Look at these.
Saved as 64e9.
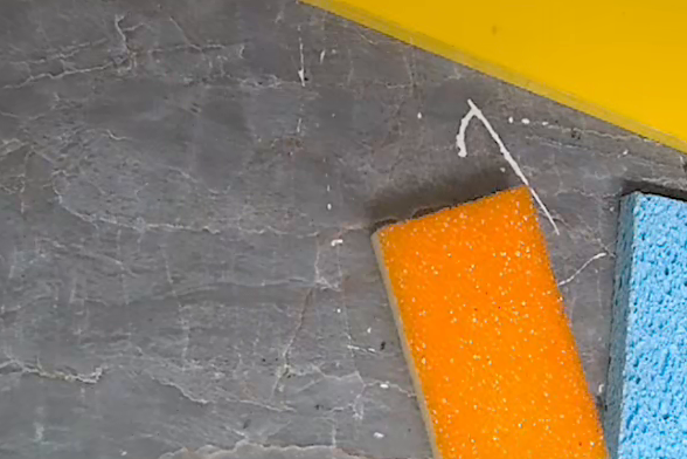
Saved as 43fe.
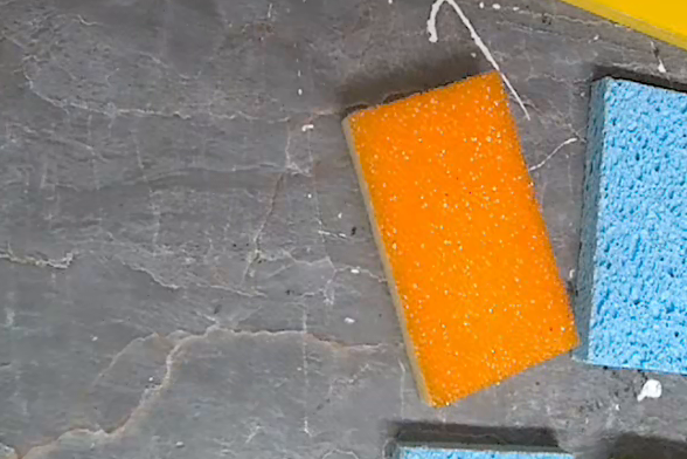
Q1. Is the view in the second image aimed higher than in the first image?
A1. no

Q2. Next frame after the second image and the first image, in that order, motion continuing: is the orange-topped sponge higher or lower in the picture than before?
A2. lower

